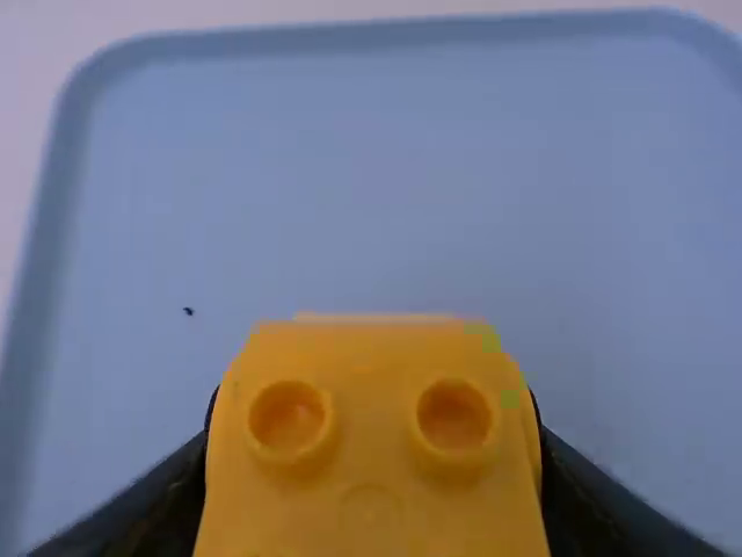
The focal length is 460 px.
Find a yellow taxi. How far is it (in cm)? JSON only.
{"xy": [372, 505], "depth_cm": 6.7}
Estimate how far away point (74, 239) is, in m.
0.150
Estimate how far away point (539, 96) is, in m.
0.186
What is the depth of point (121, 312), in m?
0.139
